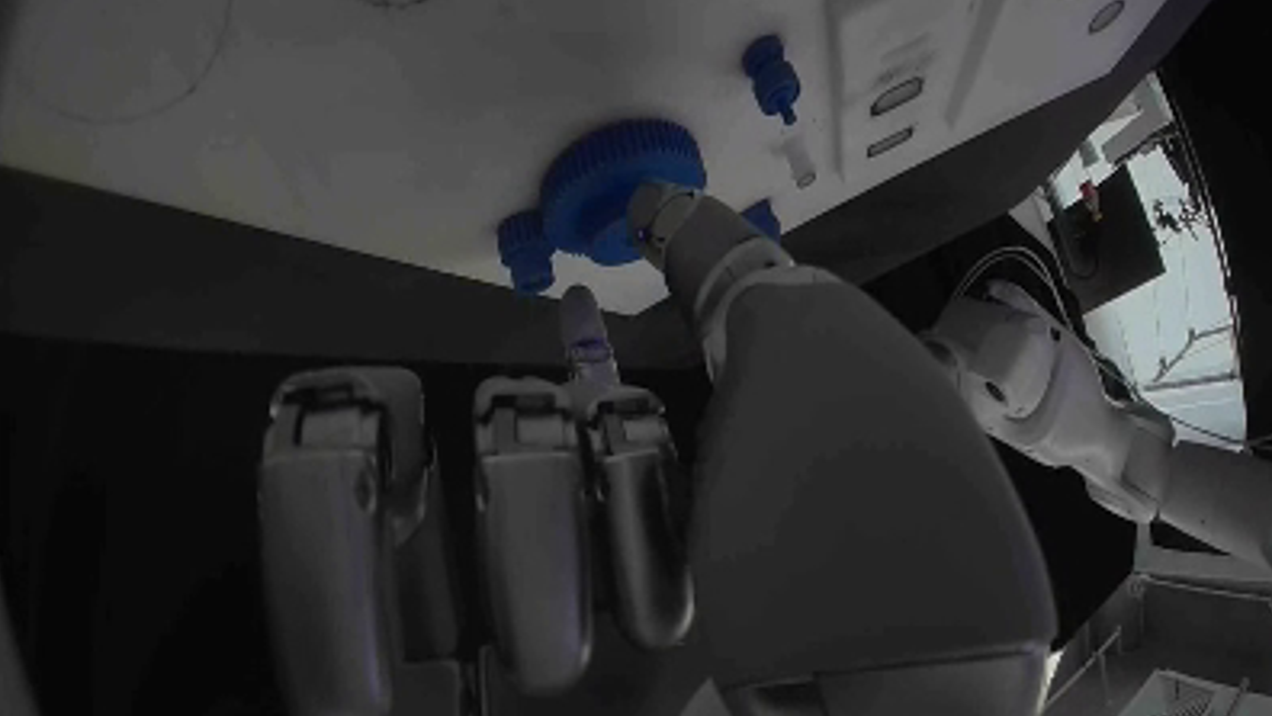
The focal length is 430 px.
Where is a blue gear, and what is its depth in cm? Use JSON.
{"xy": [583, 200], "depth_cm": 13.8}
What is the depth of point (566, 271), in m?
0.21
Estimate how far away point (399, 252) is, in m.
0.13
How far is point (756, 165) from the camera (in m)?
0.19
